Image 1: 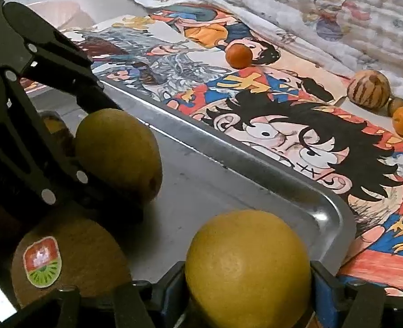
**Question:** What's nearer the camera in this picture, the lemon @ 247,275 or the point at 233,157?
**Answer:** Looks like the lemon @ 247,275.

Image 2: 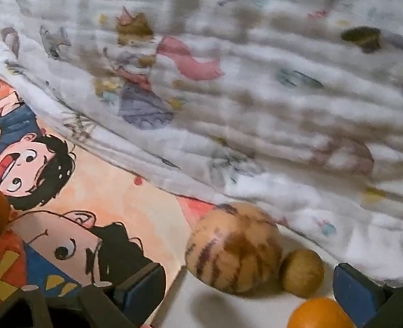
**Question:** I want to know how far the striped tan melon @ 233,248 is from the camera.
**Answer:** The striped tan melon @ 233,248 sits about 16 cm away.

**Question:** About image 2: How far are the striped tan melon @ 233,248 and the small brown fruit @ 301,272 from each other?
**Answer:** That's roughly 4 cm.

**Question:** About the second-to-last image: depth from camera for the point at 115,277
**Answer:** That's 13 cm.

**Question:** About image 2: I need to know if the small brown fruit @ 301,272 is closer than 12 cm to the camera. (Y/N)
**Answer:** N

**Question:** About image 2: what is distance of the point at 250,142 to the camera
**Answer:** Approximately 20 cm.

